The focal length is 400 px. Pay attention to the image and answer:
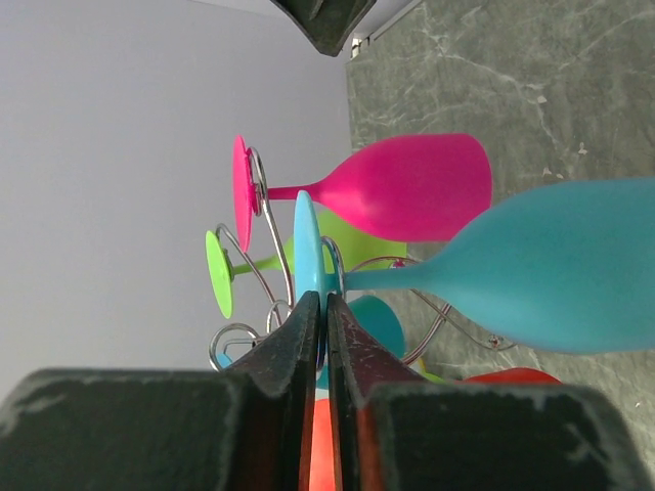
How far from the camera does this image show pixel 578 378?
415mm

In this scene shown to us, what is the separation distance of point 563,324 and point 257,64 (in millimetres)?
647

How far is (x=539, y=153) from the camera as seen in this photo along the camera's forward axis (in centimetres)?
43.3

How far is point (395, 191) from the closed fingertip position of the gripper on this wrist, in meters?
0.137

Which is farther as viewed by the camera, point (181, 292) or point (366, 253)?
point (181, 292)

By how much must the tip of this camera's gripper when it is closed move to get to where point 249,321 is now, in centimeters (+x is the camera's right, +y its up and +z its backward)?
(-13.0, -10.4, -52.0)

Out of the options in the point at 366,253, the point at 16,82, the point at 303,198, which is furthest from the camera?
the point at 16,82

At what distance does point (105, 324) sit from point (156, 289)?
0.082 m

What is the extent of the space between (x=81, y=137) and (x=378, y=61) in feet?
1.548

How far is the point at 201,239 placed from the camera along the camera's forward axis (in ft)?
2.074

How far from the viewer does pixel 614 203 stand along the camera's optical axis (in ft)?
0.475

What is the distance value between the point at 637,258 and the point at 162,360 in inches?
24.11

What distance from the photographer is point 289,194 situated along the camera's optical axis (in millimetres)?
268

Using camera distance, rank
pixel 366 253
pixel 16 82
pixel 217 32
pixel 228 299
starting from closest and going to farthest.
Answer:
pixel 228 299 → pixel 366 253 → pixel 16 82 → pixel 217 32

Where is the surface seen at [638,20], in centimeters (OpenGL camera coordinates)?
(27.1, 19.7, -34.6)

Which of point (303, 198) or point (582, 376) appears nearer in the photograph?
point (303, 198)

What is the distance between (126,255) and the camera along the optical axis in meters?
0.580

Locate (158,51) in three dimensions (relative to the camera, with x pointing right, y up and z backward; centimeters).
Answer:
(-25.0, 29.2, -59.0)

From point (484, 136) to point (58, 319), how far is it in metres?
0.612

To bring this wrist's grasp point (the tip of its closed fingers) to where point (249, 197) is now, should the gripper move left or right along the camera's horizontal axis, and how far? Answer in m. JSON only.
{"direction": "left", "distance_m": 0.046}

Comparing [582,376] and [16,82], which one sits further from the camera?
[16,82]

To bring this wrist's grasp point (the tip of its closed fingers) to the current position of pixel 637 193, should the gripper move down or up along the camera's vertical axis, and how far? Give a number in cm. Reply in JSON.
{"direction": "up", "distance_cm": 3.9}

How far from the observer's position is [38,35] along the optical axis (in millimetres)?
520

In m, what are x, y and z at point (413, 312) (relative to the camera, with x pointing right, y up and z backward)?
(0.140, -0.103, -0.642)

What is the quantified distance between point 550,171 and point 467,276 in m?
0.339

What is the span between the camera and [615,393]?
1.261 feet

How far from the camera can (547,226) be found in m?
0.147
